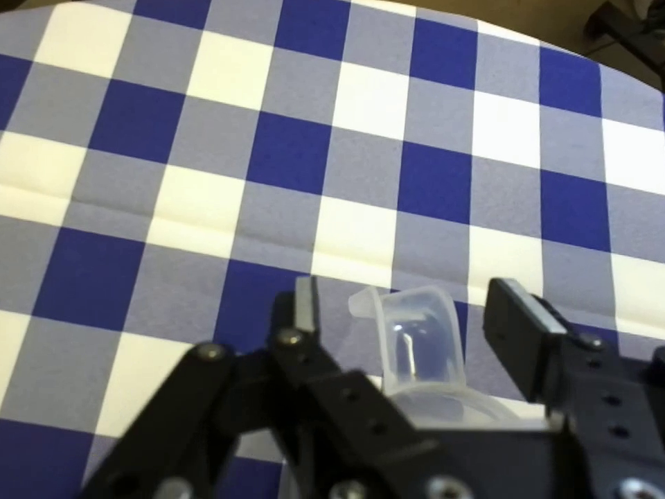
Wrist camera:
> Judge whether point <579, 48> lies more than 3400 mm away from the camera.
Nope
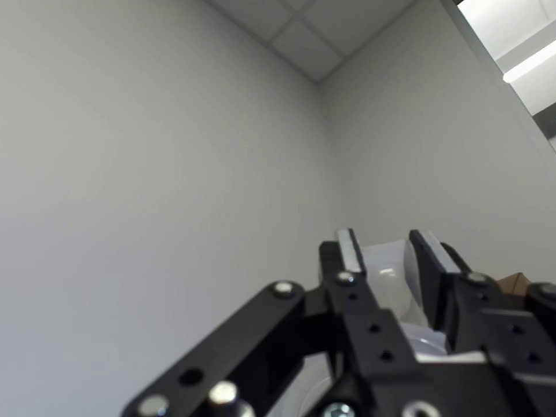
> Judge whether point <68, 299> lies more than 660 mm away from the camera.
Nope
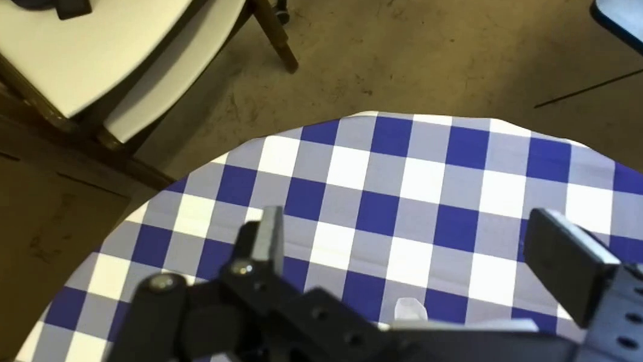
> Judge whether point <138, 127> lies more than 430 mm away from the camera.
Yep
